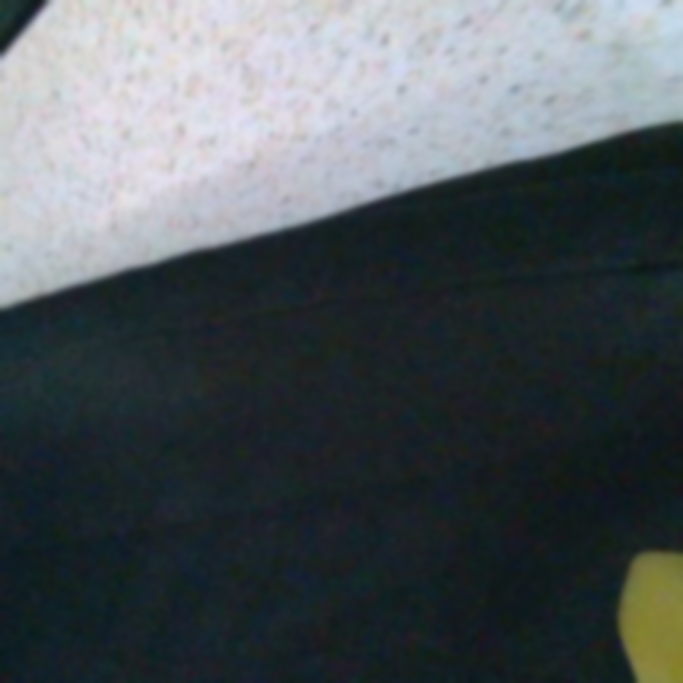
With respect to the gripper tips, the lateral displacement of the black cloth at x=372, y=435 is three centimetres right.
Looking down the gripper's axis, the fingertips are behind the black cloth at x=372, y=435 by eleven centimetres.
